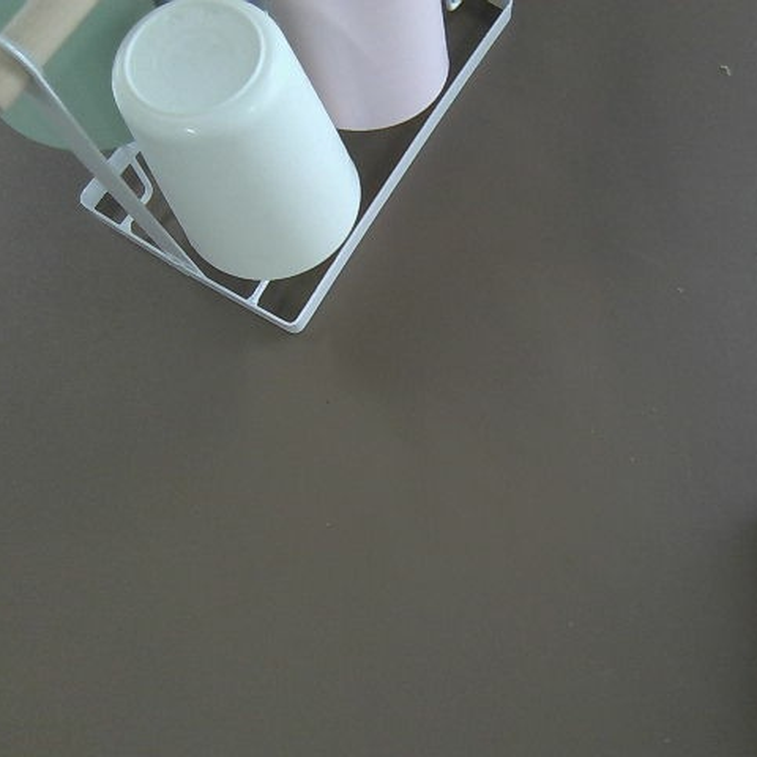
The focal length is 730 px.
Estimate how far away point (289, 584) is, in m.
0.357
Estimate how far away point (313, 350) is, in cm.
38.2
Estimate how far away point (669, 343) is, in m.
0.391
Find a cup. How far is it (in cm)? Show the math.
Location: (238, 141)
Edges: (156, 179), (316, 94)
Size in pixels = sqrt((316 - 156)^2 + (179 - 94)^2) = 181 px
Real size: about 6.3 cm
Distance from the camera = focal length * real size / size in pixels = 730 * 6.3 / 181 = 25.4 cm
